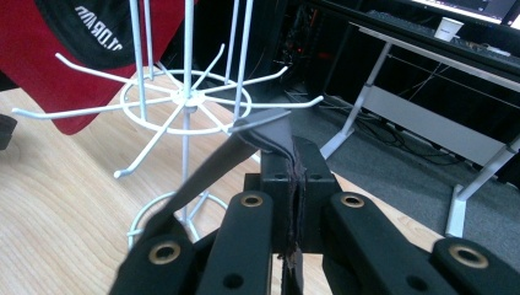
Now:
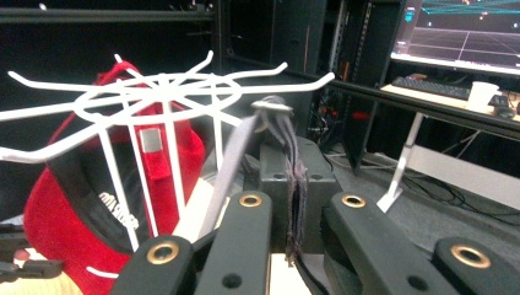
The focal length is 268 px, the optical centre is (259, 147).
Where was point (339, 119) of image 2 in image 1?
[304, 55]
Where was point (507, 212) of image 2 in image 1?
[434, 153]
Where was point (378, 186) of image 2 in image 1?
[333, 125]
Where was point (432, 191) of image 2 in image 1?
[378, 133]
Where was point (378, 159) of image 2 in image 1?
[335, 101]
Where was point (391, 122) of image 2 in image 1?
[353, 65]
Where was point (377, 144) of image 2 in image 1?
[336, 88]
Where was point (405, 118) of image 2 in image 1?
[366, 62]
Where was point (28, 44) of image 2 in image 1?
out of view
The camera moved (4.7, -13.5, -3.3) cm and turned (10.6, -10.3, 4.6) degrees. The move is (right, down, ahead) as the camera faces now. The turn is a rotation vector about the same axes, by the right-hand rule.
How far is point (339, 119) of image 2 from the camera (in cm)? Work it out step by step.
Same point in image 1: (304, 55)
Lens distortion: small
Corrected for the turn = (304, 55) rotated by (-10.6, 10.3, -4.6) degrees = (347, 100)
Shift in y = 100 - 119 = -19 px
Pixels from centre = 100 - 147 = -47 px
Depth = (focal length × move down - pixels from centre × move ahead) / shift = (268 × (-13.5) - (-47) × (-3.3)) / (-19) = (-3618 - 155.1) / (-19) = -3773.1 / (-19) = 198.6 cm
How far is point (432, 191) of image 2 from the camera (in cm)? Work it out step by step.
Same point in image 1: (378, 133)
Lens distortion: small
Corrected for the turn = (378, 133) rotated by (-10.6, 10.3, -4.6) degrees = (443, 171)
Shift in y = 171 - 191 = -20 px
Pixels from centre = 171 - 147 = 24 px
Depth = (focal length × move down - pixels from centre × move ahead) / shift = (268 × (-13.5) - 24 × (-3.3)) / (-20) = (-3618 - (-79.2)) / (-20) = -3538.8 / (-20) = 176.9 cm
